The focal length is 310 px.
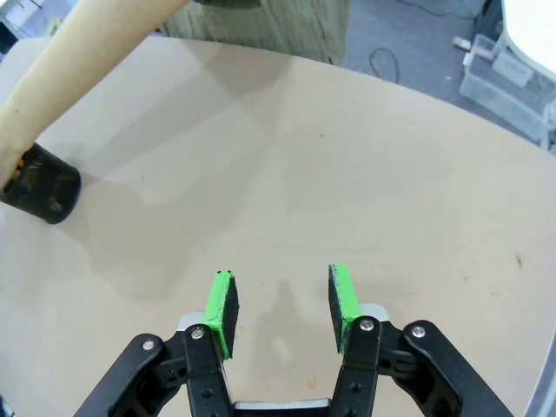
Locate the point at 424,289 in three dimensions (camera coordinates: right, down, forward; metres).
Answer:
(0.128, 0.066, 0.251)

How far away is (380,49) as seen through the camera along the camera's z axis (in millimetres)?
1324

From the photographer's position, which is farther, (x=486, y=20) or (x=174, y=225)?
(x=486, y=20)

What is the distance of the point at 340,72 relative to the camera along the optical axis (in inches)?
12.91

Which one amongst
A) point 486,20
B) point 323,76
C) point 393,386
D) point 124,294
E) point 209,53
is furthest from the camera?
point 486,20

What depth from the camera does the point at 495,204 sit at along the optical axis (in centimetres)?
26.2

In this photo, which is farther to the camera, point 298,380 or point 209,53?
point 209,53

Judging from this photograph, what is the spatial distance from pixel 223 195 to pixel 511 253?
0.954 ft

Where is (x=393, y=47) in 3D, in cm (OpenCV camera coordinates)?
(56.0, -81.9, 132.0)

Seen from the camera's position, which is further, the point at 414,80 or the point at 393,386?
the point at 414,80

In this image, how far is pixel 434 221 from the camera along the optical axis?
267 millimetres

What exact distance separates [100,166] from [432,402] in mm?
392

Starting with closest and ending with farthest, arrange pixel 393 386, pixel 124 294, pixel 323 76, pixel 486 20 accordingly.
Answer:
pixel 393 386
pixel 124 294
pixel 323 76
pixel 486 20

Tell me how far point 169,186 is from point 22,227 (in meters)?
0.252

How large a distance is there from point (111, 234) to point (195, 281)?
4.53 inches

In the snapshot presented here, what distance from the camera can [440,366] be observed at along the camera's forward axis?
0.269ft

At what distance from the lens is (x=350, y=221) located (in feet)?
0.913

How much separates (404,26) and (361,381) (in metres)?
1.767

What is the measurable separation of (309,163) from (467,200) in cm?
16.1

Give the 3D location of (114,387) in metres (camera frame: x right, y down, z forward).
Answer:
(-0.047, 0.050, 0.073)

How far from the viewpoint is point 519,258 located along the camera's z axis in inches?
9.56

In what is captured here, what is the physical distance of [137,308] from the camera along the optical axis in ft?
0.924

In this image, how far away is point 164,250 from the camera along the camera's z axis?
11.64 inches
